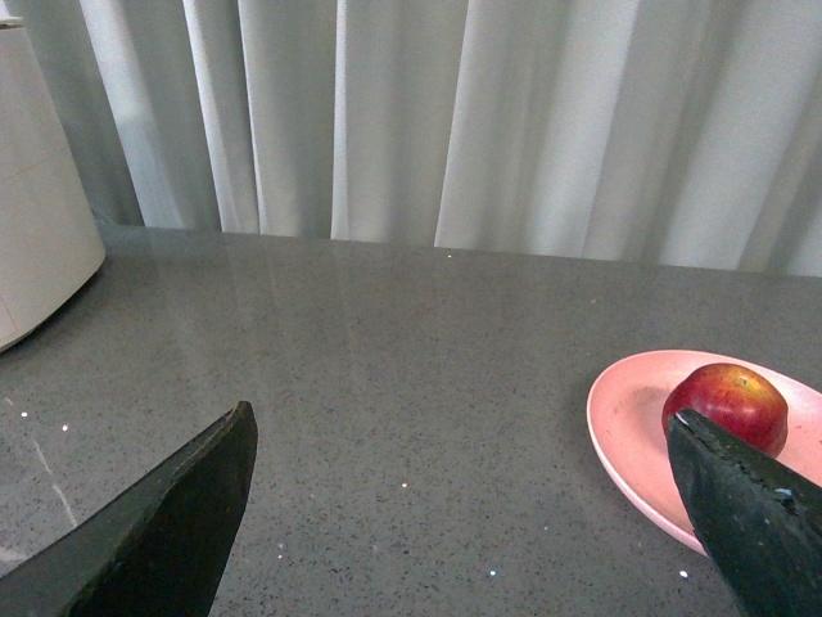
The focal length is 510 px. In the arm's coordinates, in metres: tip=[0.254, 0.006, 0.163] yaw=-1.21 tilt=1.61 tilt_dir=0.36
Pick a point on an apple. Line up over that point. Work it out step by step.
Apple: at (726, 402)
Going straight down, the gripper lands: below the picture
Offset right in the picture: about 0.224 m
Offset up in the picture: about 0.216 m
Picture right, in the arm's axes = (cos(yaw), sin(yaw)) = (cos(-1.21), sin(-1.21)) = (0.353, -0.936)
Picture up, in the arm's axes = (-sin(yaw), cos(yaw)) = (0.936, 0.353)
Move = offset right * picture right + offset up * picture up = 0.224 * (0.353, -0.936) + 0.216 * (0.936, 0.353) = (0.281, -0.133) m
Goal = tip + move = (0.254, 0.006) + (0.281, -0.133) = (0.535, -0.127) m
Length of the move = sqrt(0.281^2 + (-0.133)^2) = 0.311 m
Lined up already (within 0.02 m)? 0.311 >= 0.02, so no
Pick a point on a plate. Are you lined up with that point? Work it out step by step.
Plate: at (623, 431)
Going straight down, the gripper lands: below the picture
Offset right in the picture: about 0.176 m
Offset up in the picture: about 0.254 m
Picture right, in the arm's axes = (cos(yaw), sin(yaw)) = (cos(-1.21), sin(-1.21)) = (0.353, -0.936)
Picture up, in the arm's axes = (-sin(yaw), cos(yaw)) = (0.936, 0.353)
Move = offset right * picture right + offset up * picture up = 0.176 * (0.353, -0.936) + 0.254 * (0.936, 0.353) = (0.300, -0.075) m
Goal = tip + move = (0.254, 0.006) + (0.300, -0.075) = (0.554, -0.069) m
Length of the move = sqrt(0.300^2 + (-0.075)^2) = 0.309 m
Lined up (within 0.02 m)? 0.309 >= 0.02, so no
